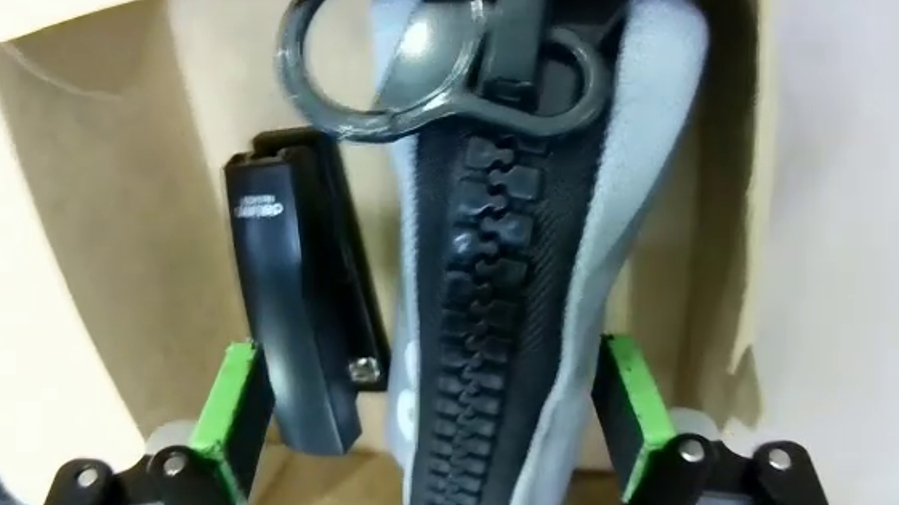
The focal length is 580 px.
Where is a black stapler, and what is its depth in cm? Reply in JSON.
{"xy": [297, 290], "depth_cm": 18.5}
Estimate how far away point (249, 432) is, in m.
0.117
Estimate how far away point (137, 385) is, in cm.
18.6
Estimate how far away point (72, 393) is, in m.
0.183
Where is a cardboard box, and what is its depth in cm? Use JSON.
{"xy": [79, 214], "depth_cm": 16.4}
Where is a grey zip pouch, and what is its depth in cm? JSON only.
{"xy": [497, 290], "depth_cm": 10.5}
